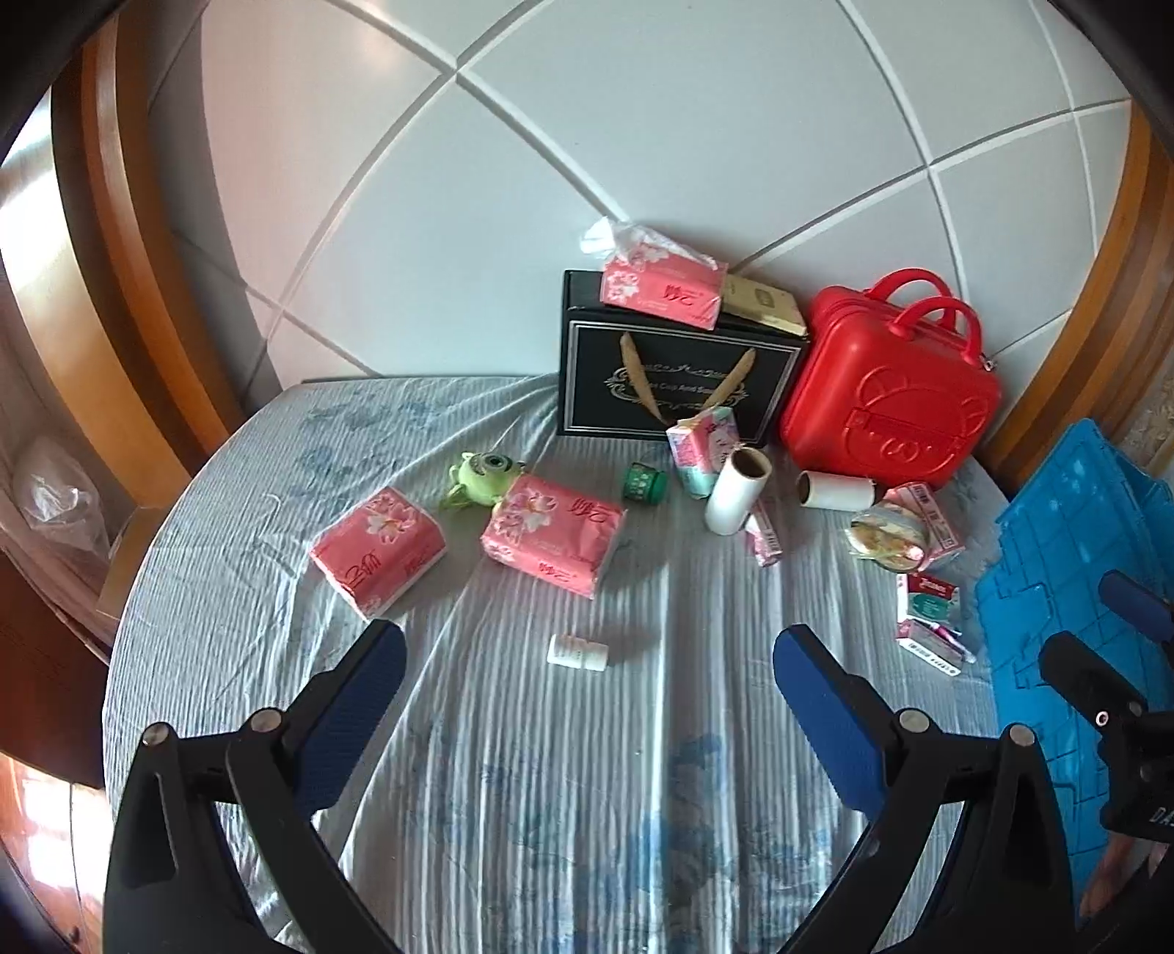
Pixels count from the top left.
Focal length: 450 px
To approach the white tube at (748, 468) from the side away from the green plush toy, do I come in from the right or left, in the camera view? -> right
Suppose the green plush toy is pushed on its right side, camera view. Does it slide toward the white tube? -> no
